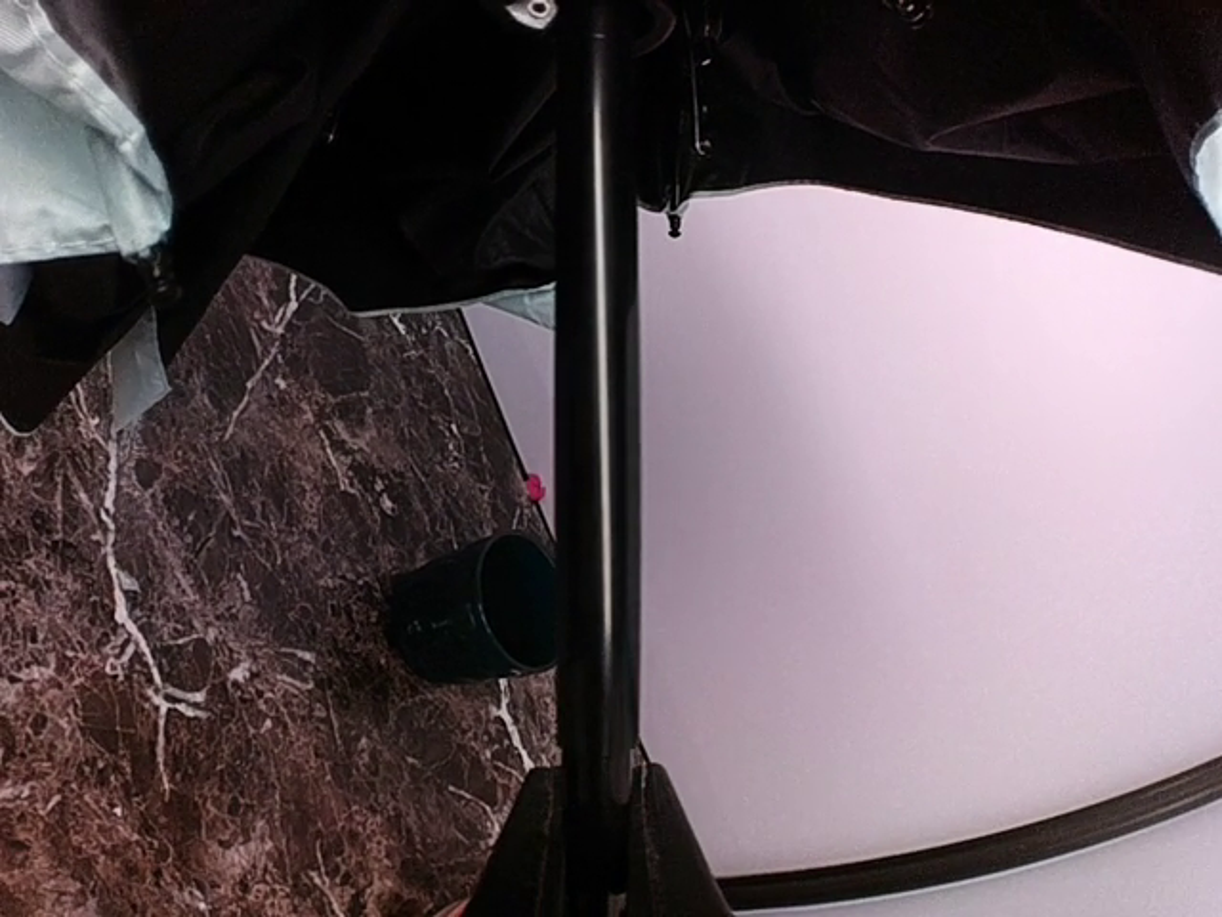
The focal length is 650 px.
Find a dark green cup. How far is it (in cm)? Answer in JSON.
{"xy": [476, 610], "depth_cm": 34.9}
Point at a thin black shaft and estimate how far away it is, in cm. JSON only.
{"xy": [596, 383], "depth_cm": 7.2}
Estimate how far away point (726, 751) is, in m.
0.585
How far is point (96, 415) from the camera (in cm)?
26.7
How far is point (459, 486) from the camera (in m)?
0.504
